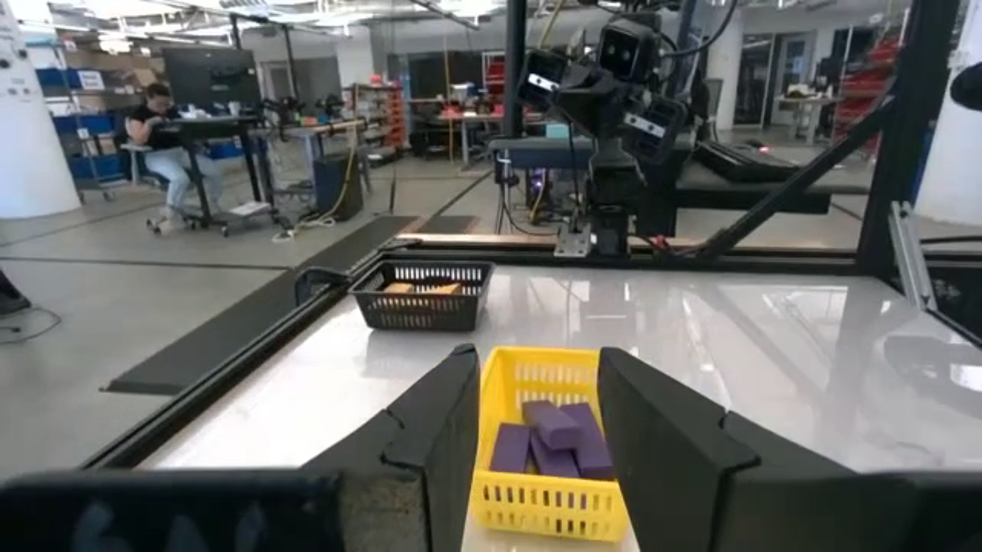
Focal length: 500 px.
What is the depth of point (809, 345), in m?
0.546
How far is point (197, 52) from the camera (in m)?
4.209
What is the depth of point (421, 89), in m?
5.547
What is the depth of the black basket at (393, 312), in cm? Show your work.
True size ~ 16.1 cm
Edge pixels: (352, 294), (485, 297)
Size in the image = sqrt((485 - 352)**2 + (297 - 294)**2) = 133 px
Distance from the camera = focal length * true size / size in the image = 500 * 16.1 / 133 = 60.5 cm
